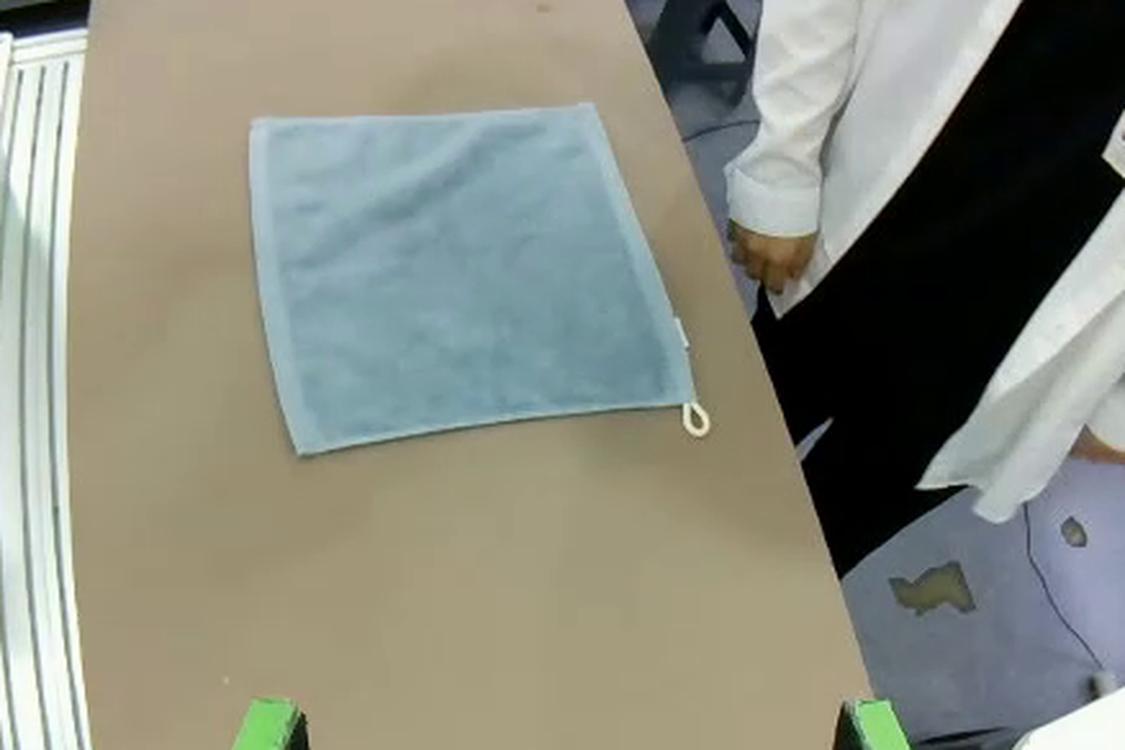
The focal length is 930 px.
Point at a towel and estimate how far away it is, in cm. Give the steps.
Location: (455, 268)
Edges: (261, 289), (653, 258)
Size in pixels = √((653 - 261)² + (289 - 258)²) = 393 px
Real size ≈ 35.1 cm
Depth = focal length × real size / size in pixels = 930 × 35.1 / 393 = 83.1 cm
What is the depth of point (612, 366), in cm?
78.2
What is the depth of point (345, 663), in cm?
64.1
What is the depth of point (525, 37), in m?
0.917
